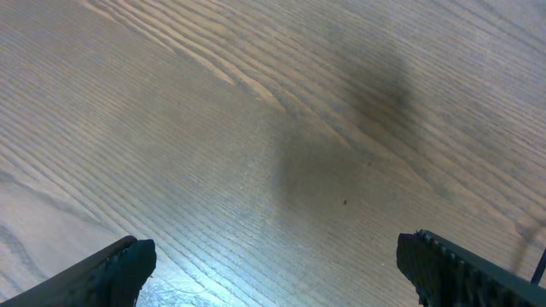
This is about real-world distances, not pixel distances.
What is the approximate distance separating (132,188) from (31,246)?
3.98 inches

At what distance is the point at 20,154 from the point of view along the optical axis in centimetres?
26.8

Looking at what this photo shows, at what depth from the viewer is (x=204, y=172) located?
0.264m

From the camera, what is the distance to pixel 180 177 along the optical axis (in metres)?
0.263

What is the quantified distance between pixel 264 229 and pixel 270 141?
8.3 cm

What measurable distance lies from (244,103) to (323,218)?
13.6 centimetres

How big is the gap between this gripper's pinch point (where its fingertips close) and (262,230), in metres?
0.161

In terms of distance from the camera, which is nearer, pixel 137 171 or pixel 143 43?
pixel 137 171

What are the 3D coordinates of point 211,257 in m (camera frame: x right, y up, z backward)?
(-0.057, -0.092, -0.247)

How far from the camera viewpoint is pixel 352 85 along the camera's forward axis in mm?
286

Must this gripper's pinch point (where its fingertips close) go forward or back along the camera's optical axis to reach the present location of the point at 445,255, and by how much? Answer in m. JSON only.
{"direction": "back", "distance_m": 0.022}

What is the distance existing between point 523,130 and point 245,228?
0.956ft

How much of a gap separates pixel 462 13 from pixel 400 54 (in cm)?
9.2

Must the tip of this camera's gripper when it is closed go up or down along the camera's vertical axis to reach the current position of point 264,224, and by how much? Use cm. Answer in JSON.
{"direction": "down", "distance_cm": 3.1}

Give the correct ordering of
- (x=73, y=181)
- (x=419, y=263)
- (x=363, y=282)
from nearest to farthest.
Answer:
(x=419, y=263), (x=363, y=282), (x=73, y=181)

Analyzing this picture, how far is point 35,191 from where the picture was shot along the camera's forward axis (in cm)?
26.0

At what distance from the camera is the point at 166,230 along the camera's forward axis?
252 millimetres

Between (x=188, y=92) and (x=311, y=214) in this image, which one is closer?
(x=311, y=214)

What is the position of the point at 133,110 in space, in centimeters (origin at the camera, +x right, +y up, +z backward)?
(-14.3, 4.4, -27.9)

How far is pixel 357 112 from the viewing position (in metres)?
0.279

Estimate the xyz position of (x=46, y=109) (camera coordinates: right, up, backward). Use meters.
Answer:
(-0.233, 0.045, -0.279)

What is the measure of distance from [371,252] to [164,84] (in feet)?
0.852

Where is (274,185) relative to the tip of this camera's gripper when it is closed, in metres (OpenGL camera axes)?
(0.000, 0.004, -0.167)

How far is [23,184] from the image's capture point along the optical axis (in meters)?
0.262

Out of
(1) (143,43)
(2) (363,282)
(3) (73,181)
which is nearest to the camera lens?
(2) (363,282)

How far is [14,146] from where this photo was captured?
27.0 centimetres

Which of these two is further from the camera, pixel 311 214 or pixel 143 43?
pixel 143 43
